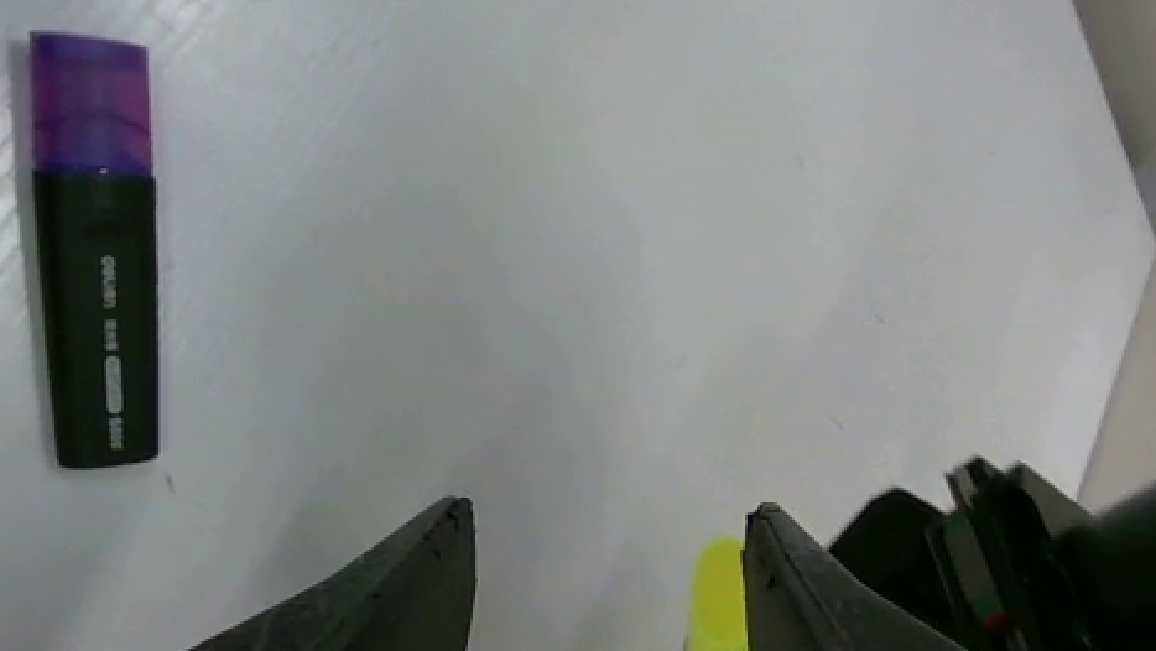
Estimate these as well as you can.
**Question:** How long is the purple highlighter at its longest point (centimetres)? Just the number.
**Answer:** 10.3

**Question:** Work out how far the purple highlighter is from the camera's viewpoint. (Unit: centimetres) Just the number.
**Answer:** 22.8

